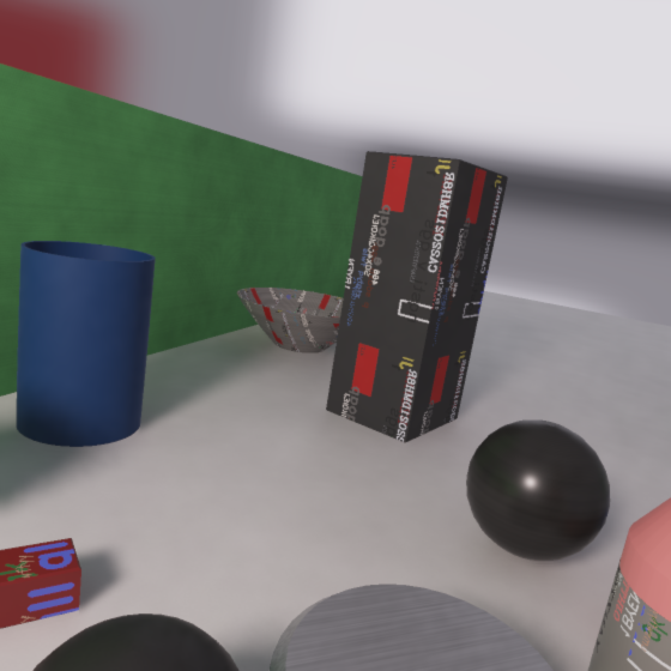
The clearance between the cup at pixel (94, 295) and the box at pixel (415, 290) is 13.7 cm.
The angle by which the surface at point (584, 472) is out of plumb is 40°.
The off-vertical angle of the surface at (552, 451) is 55°.
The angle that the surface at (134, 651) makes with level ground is 5°.
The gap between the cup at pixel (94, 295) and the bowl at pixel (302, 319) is 19.0 cm.
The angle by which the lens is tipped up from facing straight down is 77°.
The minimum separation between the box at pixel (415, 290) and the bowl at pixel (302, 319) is 7.5 cm.
